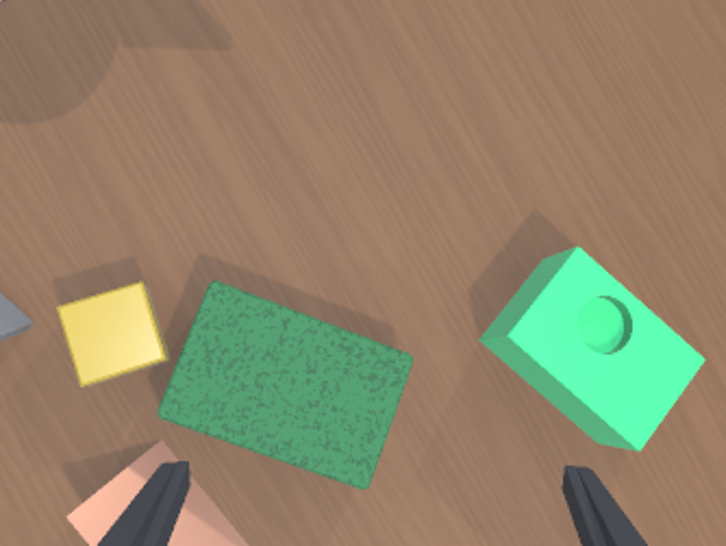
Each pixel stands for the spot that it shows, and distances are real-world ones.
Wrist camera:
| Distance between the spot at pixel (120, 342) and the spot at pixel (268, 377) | 6.2 centimeters |
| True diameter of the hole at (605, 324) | 2.6 centimeters |
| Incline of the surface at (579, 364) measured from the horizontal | 0° |
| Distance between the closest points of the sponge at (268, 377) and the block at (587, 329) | 3.9 centimeters |
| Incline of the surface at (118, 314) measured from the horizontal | 0° |
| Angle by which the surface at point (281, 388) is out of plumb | 90° |
